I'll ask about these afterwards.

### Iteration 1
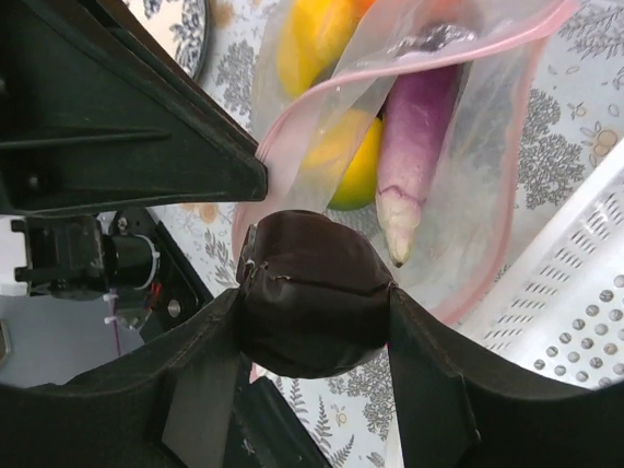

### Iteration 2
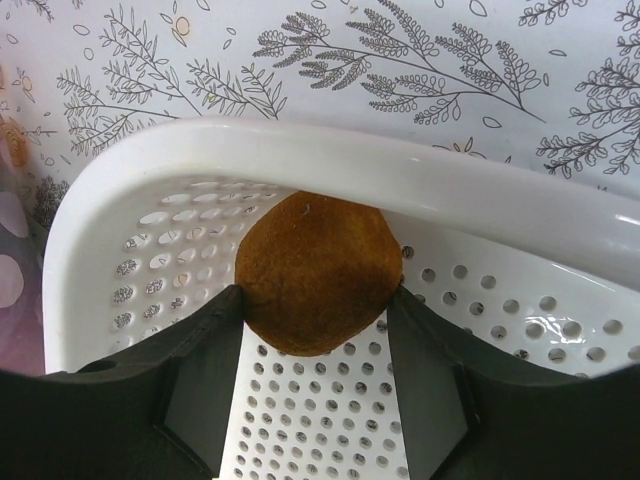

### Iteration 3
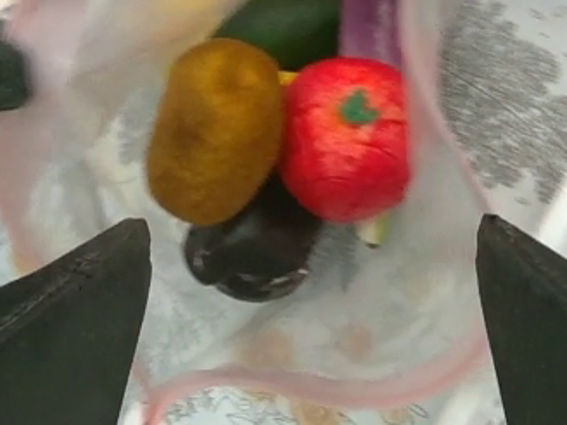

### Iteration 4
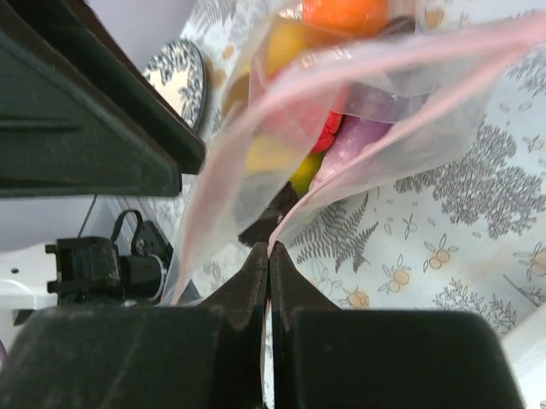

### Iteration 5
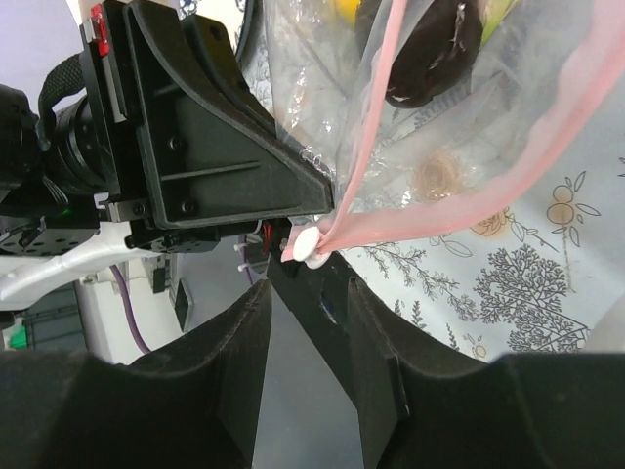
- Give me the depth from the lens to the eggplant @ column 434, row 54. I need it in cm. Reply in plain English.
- Its depth is about 17.9 cm.
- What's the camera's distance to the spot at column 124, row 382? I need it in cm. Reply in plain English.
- About 4.1 cm.
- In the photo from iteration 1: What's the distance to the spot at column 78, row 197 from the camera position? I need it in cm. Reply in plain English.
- Roughly 14.3 cm.
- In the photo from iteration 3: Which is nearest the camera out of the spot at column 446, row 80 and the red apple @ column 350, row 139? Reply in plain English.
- The red apple @ column 350, row 139 is closest.
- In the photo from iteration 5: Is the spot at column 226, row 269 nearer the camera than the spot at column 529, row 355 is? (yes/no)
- no
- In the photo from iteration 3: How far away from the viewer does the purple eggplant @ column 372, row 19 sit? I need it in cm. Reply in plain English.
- Estimated at 30.5 cm.
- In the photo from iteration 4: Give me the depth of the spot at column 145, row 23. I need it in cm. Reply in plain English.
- The camera is 55.9 cm from the spot at column 145, row 23.
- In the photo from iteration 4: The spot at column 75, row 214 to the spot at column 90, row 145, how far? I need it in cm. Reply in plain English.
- Straight line: 70.5 cm.
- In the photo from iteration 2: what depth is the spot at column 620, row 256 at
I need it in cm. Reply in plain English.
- The depth is 6.0 cm.
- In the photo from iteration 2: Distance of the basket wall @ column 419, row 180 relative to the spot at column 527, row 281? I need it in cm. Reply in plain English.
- roughly 9.7 cm
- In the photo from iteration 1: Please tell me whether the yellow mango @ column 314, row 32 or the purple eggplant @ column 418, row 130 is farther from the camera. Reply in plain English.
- The yellow mango lies farther out.
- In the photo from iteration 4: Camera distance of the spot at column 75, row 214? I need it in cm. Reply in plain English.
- The depth is 70.4 cm.
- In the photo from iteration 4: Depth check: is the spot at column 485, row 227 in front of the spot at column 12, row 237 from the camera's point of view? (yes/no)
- yes
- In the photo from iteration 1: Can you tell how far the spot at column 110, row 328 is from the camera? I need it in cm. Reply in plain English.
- Around 57.1 cm.
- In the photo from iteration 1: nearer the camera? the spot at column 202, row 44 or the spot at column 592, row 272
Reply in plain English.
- It's the spot at column 592, row 272.
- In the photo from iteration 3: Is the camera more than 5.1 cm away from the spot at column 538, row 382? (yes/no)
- yes
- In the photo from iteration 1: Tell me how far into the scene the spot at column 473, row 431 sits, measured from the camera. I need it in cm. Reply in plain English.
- Approximately 6.4 cm.
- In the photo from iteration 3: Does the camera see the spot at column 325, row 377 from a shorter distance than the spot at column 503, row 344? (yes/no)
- no
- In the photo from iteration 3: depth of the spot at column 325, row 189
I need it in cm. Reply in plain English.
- 24.6 cm from the camera.
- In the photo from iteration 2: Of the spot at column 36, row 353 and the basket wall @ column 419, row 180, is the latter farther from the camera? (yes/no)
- no
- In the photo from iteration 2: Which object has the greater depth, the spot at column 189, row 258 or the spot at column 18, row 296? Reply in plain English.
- It's the spot at column 18, row 296.
